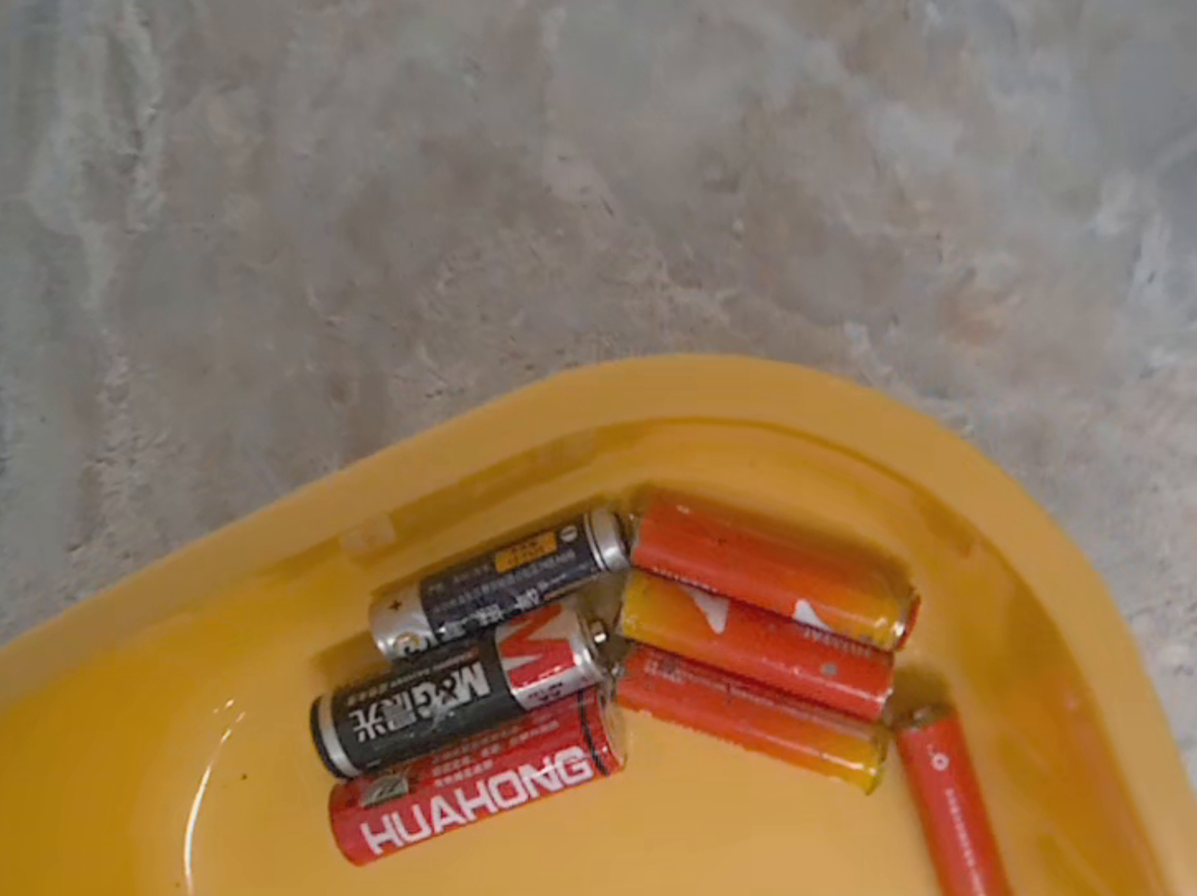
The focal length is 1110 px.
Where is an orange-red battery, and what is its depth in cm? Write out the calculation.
Position in the image: (714, 550)
Opposite edges: (637, 523), (914, 616)
Apparent size = √((914 − 637)² + (616 − 523)²) = 292 px
Physical size ≈ 4.3 cm
Depth = focal length × physical size / apparent size = 1110 × 4.3 / 292 = 16.3 cm
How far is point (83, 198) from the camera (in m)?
0.178
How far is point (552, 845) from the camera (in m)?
0.182
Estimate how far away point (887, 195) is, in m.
0.164
